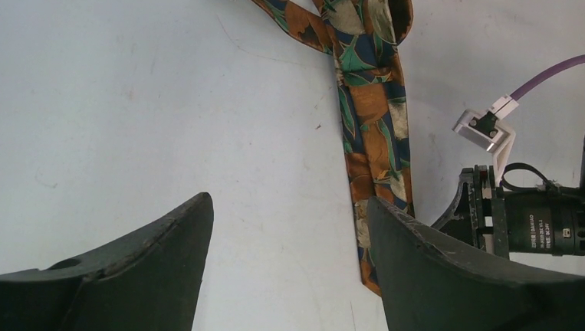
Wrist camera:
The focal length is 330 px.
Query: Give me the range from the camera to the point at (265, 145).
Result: 0.317 m.
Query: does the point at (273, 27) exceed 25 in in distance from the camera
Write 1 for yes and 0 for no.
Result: 0
